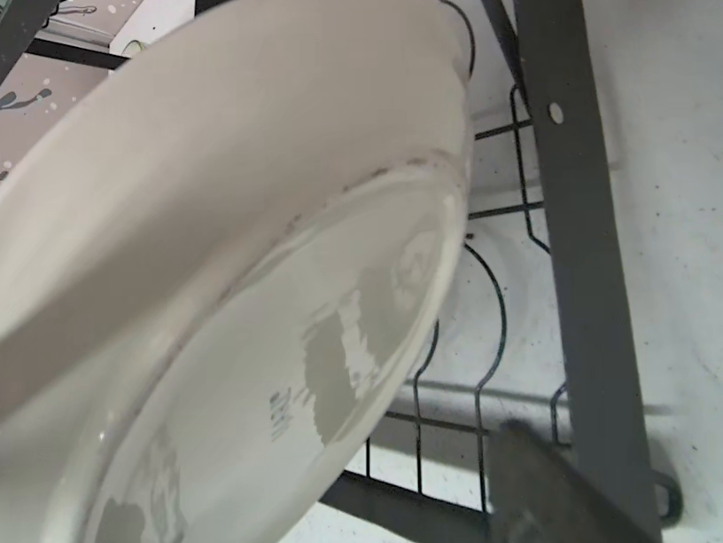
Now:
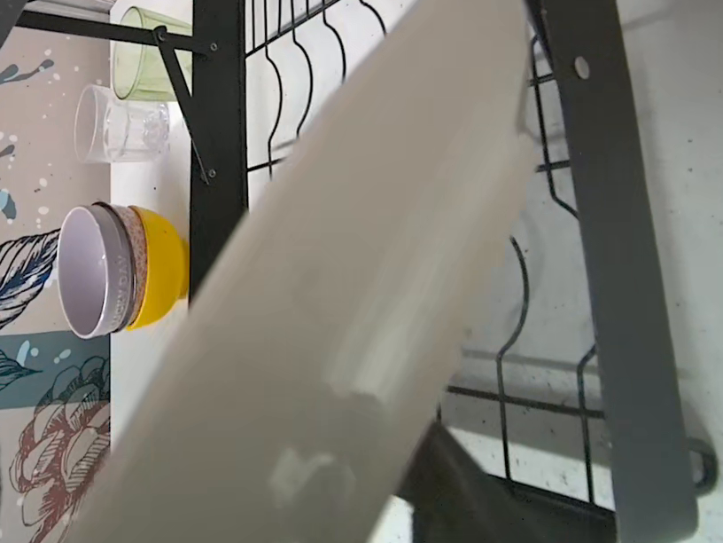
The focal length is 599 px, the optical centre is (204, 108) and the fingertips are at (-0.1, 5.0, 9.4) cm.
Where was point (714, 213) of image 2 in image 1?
[679, 255]
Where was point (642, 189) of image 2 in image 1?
[612, 232]
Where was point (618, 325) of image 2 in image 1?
[588, 361]
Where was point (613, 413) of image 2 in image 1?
[581, 446]
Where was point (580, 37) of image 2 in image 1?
[556, 86]
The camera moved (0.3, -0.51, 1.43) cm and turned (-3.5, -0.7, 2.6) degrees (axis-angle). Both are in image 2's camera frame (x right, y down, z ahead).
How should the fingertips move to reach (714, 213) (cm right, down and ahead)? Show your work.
Match in image 1: (679, 255)
Lens distortion: small
Corrected for the turn = (679, 255) rotated by (3.5, 0.7, -2.6) degrees = (691, 196)
Disparity in x = 691 - 714 = -23 px
Pixels from centre = 691 - 204 = 487 px
Depth = (focal length * move right - pixels from centre * move ahead) / disparity = (599 * 0.3 - 487 * 1.43) / (-23) = (179.7 - 696.41) / (-23) = -516.71 / (-23) = 22.5 cm
Right of the camera ≈ 19.3 cm
Down from the camera ≈ 3.7 cm
From the fingertips = (right, down, depth) - fingertips = (19.3, 3.7, 22.5) - (-0.1, 5.0, 9.4) = (19.4, -1.3, 13.1) cm
If I closed now, would that point be between the fingertips? no
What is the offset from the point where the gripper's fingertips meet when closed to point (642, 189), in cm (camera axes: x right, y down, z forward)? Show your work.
Match in image 1: (612, 232)
Lens distortion: small
Corrected for the turn = (612, 232) rotated by (3.5, 0.7, -2.6) degrees = (623, 176)
Disparity in x = 623 - 642 = -19 px
Pixels from centre = 623 - 204 = 419 px
Depth = (focal length * move right - pixels from centre * move ahead) / disparity = (599 * 0.3 - 419 * 1.43) / (-19) = (179.7 - 599.17) / (-19) = -419.47 / (-19) = 22.1 cm
Right of the camera ≈ 16.2 cm
Down from the camera ≈ 2.8 cm
From the fingertips = (right, down, depth) - fingertips = (16.2, 2.8, 22.1) - (-0.1, 5.0, 9.4) = (16.3, -2.2, 12.7) cm
If I closed now, would that point be between the fingertips? no
